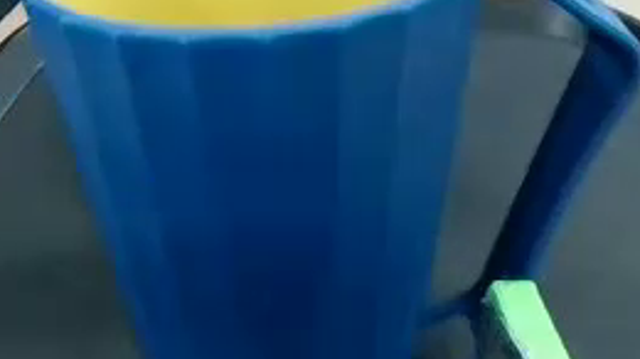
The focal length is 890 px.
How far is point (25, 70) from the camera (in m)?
0.348
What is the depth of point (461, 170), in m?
0.271
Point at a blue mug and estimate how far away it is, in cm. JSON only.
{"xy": [237, 60], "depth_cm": 11.4}
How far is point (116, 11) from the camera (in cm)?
15.9
